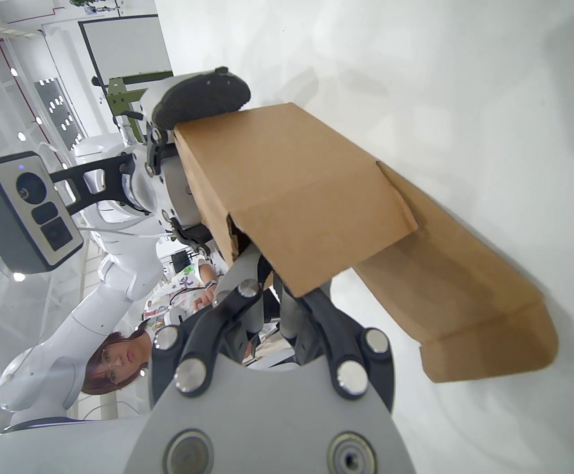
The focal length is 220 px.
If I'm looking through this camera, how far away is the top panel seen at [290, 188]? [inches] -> Depth: 3.7 inches.
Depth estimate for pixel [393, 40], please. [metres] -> It's roughly 0.078 metres from the lens.
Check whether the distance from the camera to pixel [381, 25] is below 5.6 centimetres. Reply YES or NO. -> NO
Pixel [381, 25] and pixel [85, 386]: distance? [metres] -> My estimate is 1.067 metres.
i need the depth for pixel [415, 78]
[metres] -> About 0.078 metres from the camera.
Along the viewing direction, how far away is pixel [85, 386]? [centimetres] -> The depth is 62.3 centimetres.
